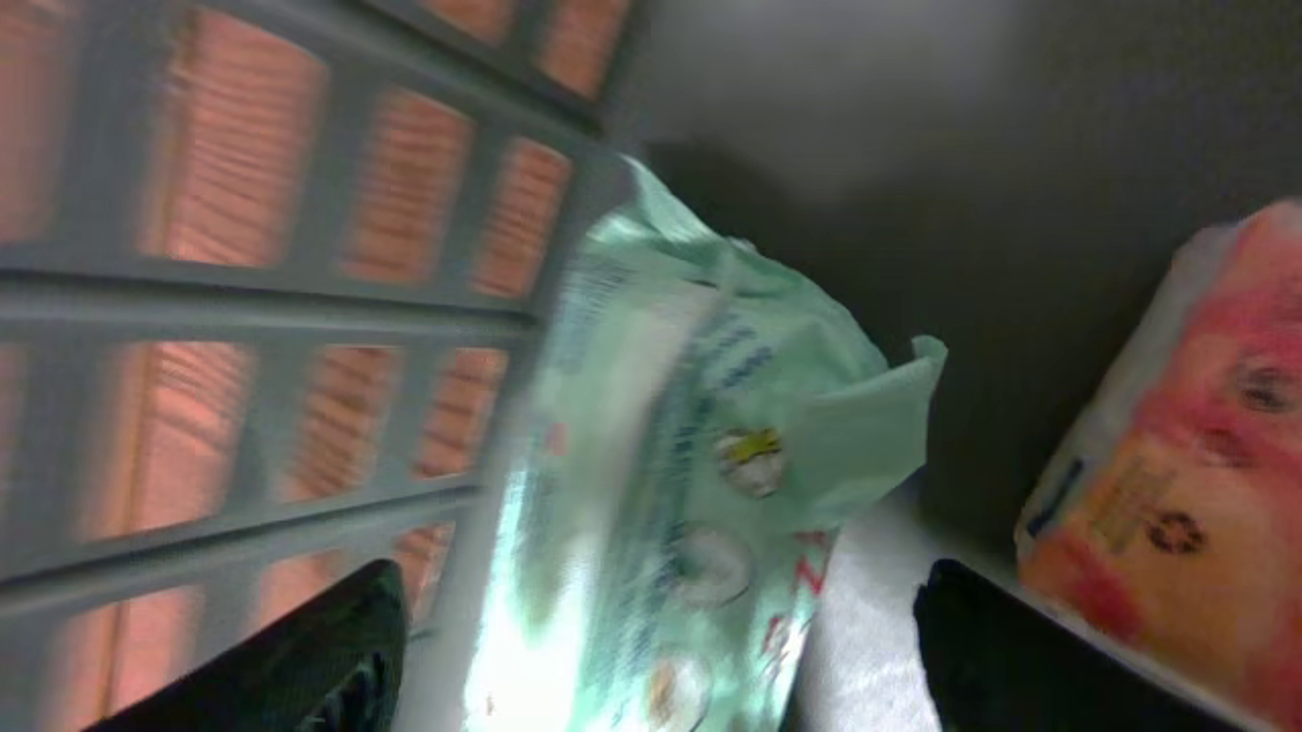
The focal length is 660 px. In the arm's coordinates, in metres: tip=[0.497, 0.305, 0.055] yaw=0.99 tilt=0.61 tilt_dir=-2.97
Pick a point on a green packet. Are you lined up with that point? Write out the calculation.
Green packet: at (729, 417)
Where the gripper would land if it went straight down: (649, 601)
Error right in the picture ≈ 0.012 m
Error up in the picture ≈ 0.028 m
Picture right, in the arm's axes = (cos(yaw), sin(yaw)) = (cos(0.99), sin(0.99)) = (0.549, 0.836)
Picture up, in the arm's axes = (-sin(yaw), cos(yaw)) = (-0.836, 0.549)
Move = error right · picture right + error up · picture up = 0.012 · (0.549, 0.836) + 0.028 · (-0.836, 0.549) = (-0.017, 0.025) m
New position = tip + move = (0.497, 0.305) + (-0.017, 0.025) = (0.480, 0.330) m
Length of the move = √((-0.017)² + 0.025²) = 0.030 m
Lined up (within 0.02 m)? 0.030 ≥ 0.02, so no
